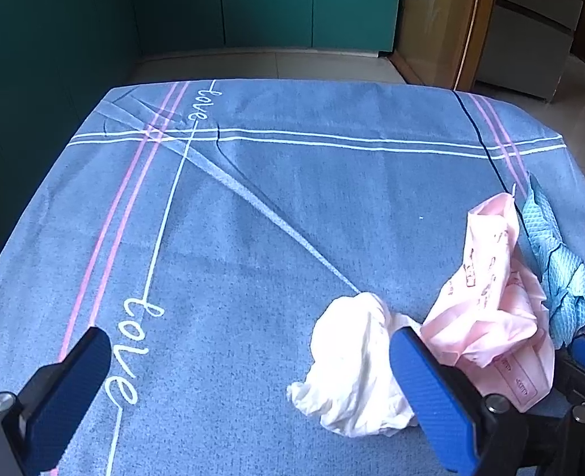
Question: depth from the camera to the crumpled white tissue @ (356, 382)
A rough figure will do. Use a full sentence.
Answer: The estimated depth of the crumpled white tissue @ (356, 382) from the camera is 122 mm.

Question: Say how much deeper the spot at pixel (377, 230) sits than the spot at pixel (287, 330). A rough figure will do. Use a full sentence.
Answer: The difference in camera distance, the spot at pixel (377, 230) minus the spot at pixel (287, 330), is 48 mm.

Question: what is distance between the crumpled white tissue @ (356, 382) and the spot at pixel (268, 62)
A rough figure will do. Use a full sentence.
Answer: Going straight from the crumpled white tissue @ (356, 382) to the spot at pixel (268, 62) covers 1605 mm.

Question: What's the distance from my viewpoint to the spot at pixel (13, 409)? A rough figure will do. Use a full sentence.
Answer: The camera is separated from the spot at pixel (13, 409) by 54 mm.

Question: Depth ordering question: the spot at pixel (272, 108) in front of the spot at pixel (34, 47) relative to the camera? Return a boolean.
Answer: true

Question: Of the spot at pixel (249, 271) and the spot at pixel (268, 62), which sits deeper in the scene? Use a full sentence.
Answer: For the spot at pixel (249, 271) versus the spot at pixel (268, 62), the deeper object is the spot at pixel (268, 62).

